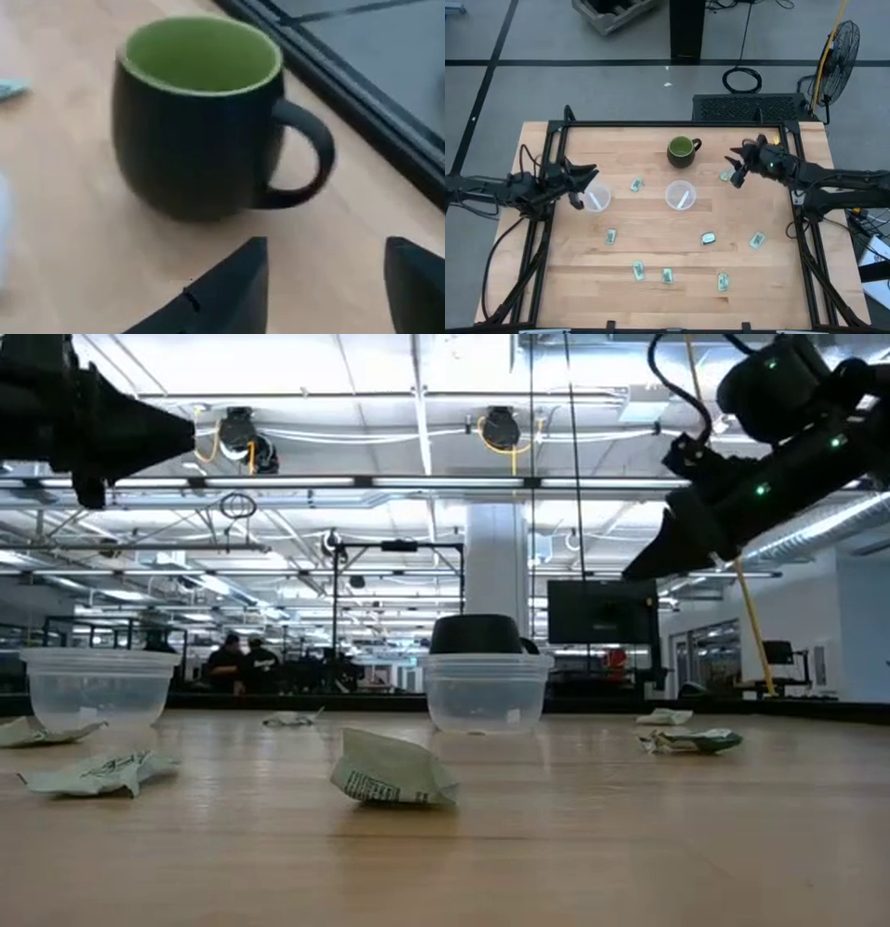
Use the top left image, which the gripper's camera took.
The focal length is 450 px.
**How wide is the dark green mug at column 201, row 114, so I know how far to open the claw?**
9.8 centimetres.

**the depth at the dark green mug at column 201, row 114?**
21.6 centimetres.

